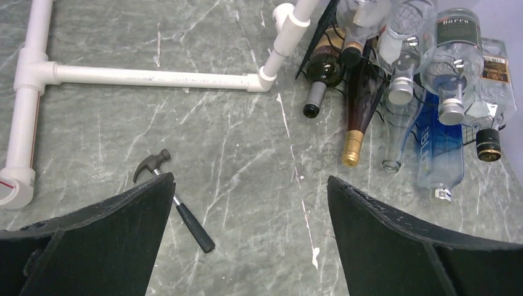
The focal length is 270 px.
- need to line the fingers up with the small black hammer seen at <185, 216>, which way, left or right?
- Left
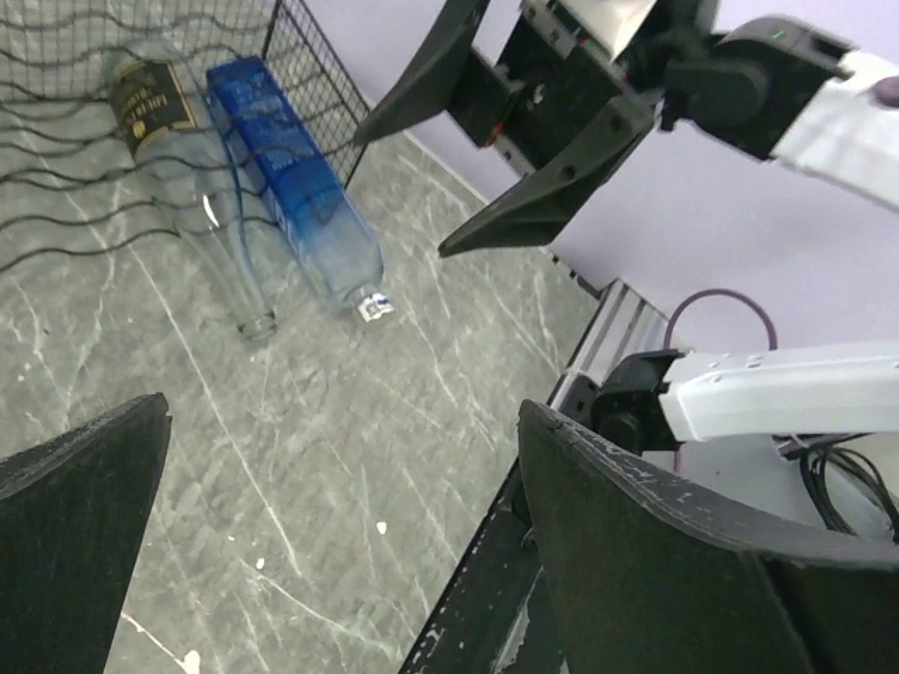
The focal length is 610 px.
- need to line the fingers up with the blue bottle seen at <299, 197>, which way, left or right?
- Left
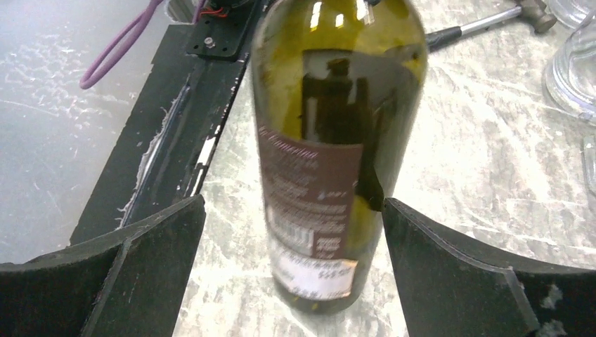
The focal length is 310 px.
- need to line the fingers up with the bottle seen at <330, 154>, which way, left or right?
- Right
